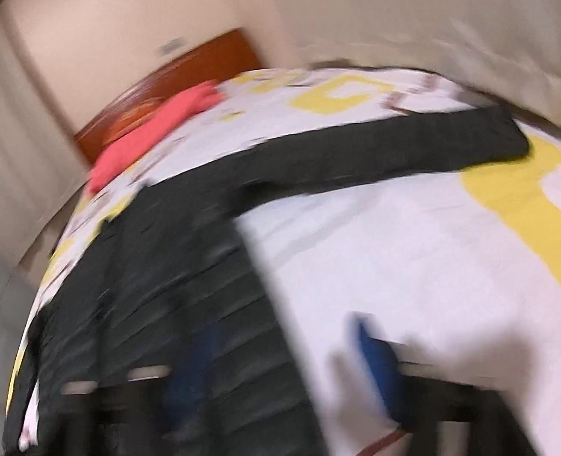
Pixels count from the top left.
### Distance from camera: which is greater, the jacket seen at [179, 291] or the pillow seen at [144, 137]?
pillow

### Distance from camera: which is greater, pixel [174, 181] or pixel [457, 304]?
pixel [174, 181]

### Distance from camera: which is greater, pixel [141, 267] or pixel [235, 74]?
pixel [235, 74]

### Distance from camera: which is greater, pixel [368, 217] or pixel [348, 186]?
pixel [348, 186]

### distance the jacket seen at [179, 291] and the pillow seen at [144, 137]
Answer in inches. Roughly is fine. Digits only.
46

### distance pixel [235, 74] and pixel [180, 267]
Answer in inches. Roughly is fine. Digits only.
63

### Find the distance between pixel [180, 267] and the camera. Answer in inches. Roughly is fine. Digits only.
12

